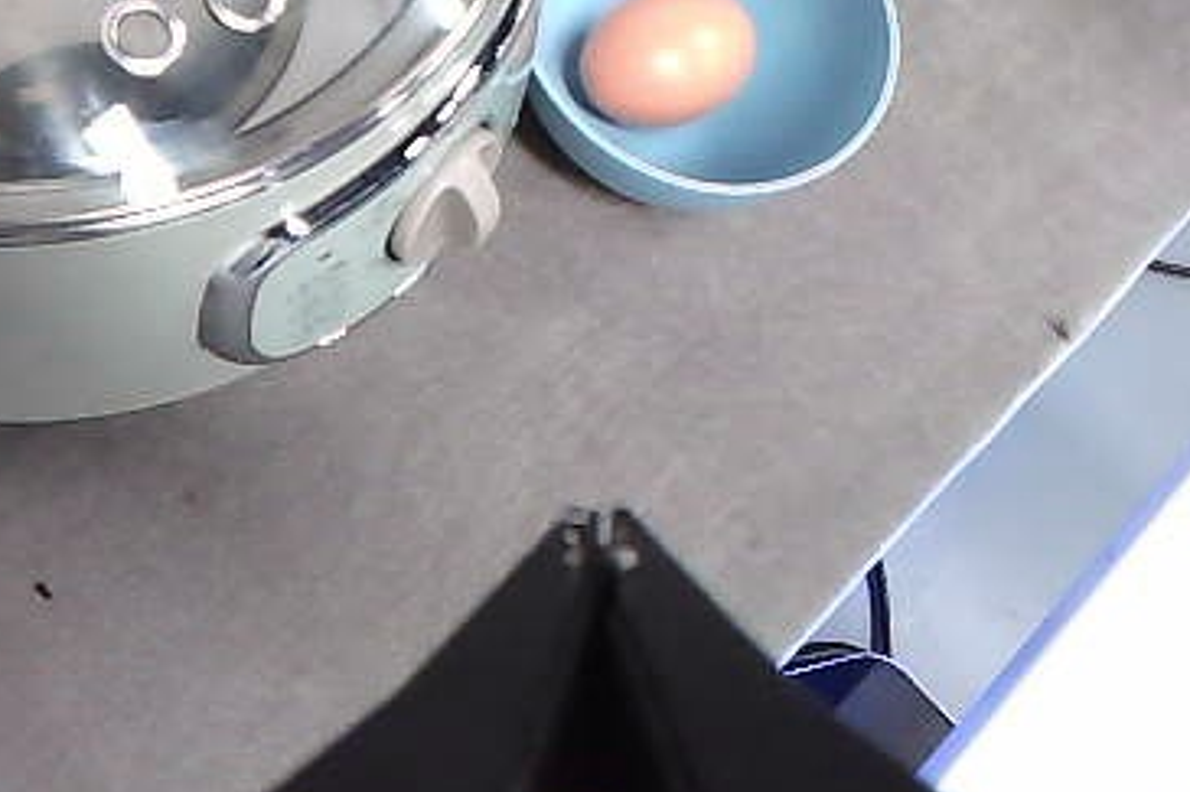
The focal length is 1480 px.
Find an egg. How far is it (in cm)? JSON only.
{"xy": [673, 53], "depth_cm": 45.0}
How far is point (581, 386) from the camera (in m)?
0.446
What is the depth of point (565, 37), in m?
0.466
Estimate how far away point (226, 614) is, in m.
0.400
